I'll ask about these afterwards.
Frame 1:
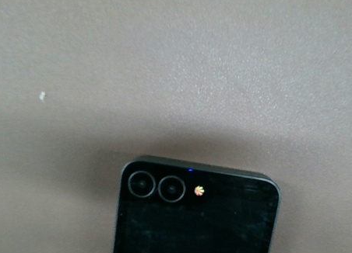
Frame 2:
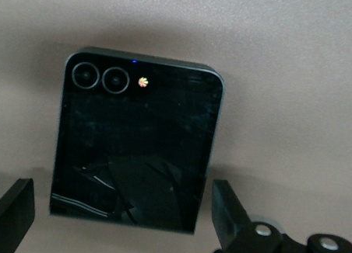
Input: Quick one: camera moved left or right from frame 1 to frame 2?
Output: right
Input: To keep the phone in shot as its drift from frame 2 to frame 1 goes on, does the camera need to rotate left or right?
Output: right
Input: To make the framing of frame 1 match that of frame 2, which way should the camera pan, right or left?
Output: right
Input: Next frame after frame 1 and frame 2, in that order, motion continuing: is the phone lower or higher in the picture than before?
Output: higher
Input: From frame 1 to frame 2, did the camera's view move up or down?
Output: down
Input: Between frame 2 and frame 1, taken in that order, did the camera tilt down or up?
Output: up
